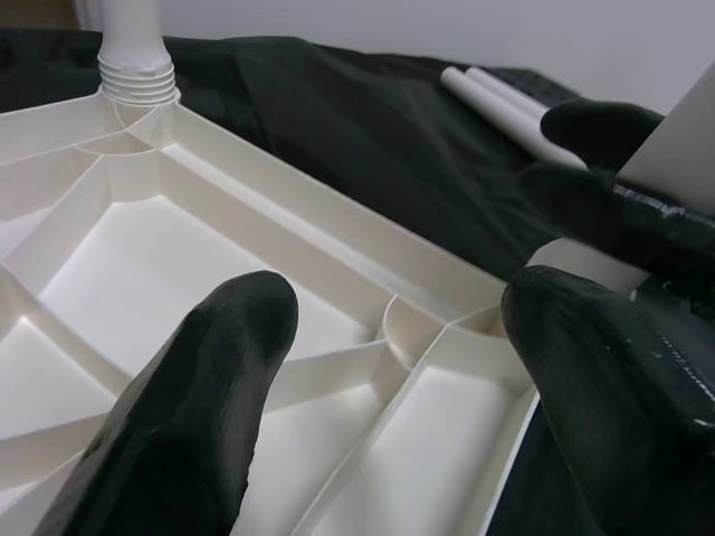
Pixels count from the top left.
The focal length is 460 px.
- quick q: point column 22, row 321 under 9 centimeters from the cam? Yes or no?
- no
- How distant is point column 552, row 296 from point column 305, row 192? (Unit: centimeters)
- about 23.4 centimeters
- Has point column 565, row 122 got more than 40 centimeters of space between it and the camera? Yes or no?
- no
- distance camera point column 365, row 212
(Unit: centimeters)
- about 28.1 centimeters
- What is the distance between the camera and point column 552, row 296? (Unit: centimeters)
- about 8.1 centimeters
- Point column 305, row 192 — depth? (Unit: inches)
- about 11.7 inches
